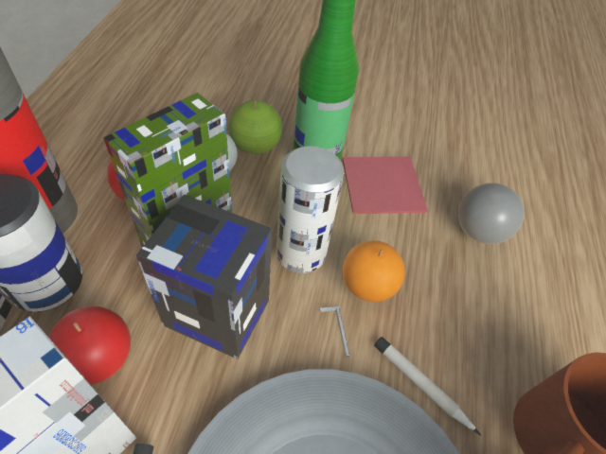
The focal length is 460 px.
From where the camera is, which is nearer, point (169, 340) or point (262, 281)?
point (262, 281)

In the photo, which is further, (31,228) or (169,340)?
(169,340)

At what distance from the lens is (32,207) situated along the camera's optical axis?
0.35 meters

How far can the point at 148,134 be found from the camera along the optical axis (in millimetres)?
348

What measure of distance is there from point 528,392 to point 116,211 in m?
0.44

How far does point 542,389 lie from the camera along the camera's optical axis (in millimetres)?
372

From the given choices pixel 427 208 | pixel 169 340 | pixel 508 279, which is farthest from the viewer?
pixel 427 208

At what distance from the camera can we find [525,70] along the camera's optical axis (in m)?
0.73

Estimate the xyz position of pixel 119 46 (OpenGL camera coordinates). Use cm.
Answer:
(-27.3, 26.9, -68.7)

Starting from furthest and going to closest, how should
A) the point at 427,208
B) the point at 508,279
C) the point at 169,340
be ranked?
the point at 427,208 → the point at 508,279 → the point at 169,340

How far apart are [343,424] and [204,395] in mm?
120

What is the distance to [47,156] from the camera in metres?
0.43

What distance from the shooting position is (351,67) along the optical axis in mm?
445

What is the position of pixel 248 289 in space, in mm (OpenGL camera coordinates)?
(-42, -49, -358)

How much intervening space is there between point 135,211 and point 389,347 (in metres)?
0.26

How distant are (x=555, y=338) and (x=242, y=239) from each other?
1.077 feet

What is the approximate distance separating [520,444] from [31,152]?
48.9 centimetres

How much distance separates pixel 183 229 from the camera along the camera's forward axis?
350 millimetres

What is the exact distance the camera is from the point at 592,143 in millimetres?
639

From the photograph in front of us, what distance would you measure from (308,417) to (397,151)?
354 millimetres

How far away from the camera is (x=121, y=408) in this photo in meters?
0.38

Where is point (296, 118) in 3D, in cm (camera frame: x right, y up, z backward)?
(-0.7, 11.9, -50.6)

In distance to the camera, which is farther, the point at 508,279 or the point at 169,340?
the point at 508,279
